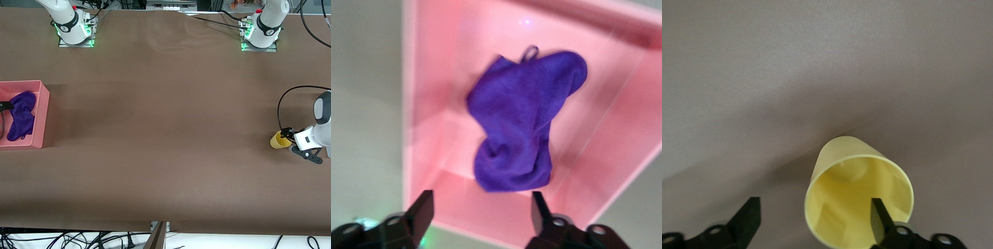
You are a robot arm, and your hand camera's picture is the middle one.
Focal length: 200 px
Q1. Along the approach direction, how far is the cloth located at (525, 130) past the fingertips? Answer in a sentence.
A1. Looking down the gripper's axis, the fingertips are behind the cloth located at (525, 130) by 10.4 centimetres.

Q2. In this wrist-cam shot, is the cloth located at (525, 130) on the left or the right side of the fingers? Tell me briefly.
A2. The cloth located at (525, 130) lies to the gripper's right.

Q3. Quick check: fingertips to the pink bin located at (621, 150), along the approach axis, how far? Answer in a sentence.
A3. The fingertips would come level with the pink bin located at (621, 150) after a forward move of 6.5 centimetres.

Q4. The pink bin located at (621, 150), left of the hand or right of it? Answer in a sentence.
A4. To center on the pink bin located at (621, 150), the arm must translate right.

